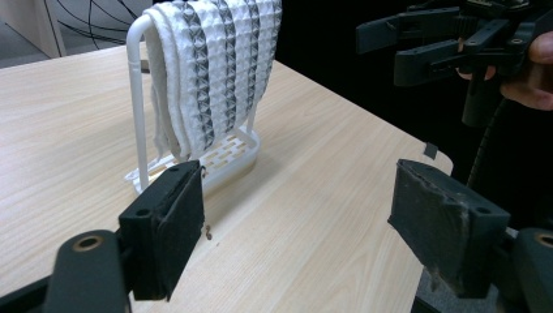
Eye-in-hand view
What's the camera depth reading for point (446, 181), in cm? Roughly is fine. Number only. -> 8
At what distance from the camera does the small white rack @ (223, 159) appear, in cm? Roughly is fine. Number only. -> 35
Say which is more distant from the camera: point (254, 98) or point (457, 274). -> point (254, 98)
